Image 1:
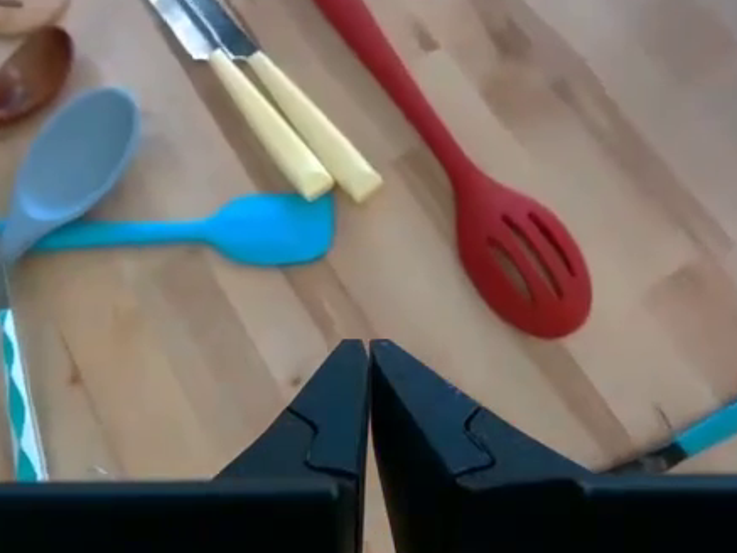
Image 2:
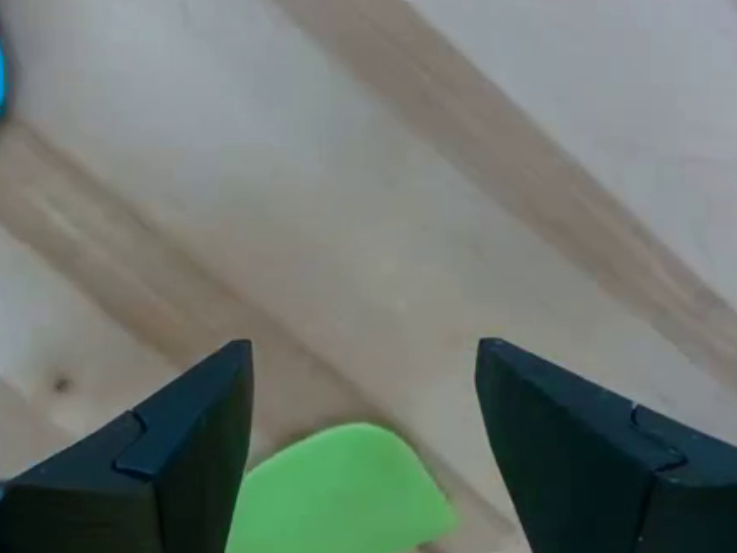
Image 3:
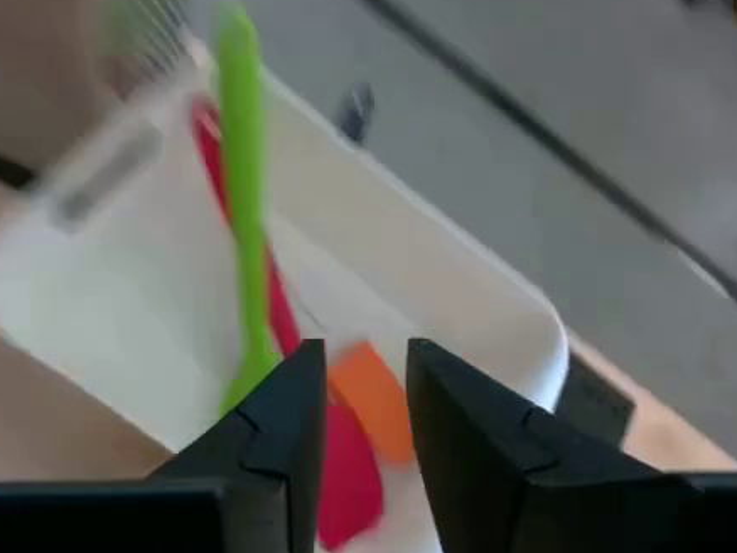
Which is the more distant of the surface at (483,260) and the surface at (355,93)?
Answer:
the surface at (355,93)
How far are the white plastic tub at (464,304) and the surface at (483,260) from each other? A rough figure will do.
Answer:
3 cm
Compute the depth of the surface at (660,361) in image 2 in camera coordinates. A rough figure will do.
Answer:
13 cm
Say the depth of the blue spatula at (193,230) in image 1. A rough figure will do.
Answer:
29 cm
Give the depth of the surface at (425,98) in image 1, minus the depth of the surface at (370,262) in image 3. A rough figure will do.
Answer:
4 cm
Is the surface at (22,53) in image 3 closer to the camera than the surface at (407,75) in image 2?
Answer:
no
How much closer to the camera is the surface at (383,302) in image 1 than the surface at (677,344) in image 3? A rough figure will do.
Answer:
128 cm
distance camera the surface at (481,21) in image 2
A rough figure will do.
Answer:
12 cm
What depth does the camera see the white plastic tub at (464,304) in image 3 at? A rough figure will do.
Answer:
25 cm
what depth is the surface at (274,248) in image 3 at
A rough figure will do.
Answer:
27 cm
